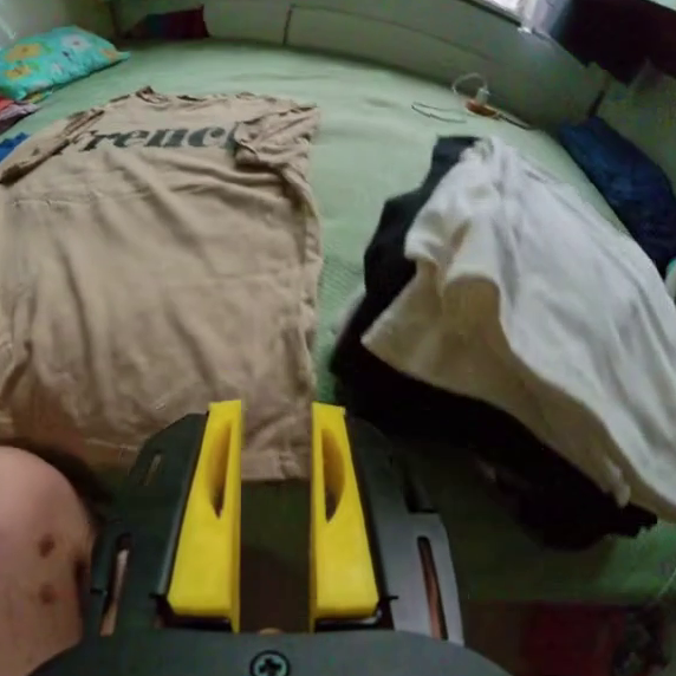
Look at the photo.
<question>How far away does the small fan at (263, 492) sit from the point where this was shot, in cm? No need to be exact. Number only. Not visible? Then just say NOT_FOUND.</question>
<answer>NOT_FOUND</answer>
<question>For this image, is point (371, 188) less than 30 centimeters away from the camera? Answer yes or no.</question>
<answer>No</answer>
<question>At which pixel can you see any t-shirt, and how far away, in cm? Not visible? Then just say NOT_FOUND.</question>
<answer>(138, 244), 32 centimeters</answer>
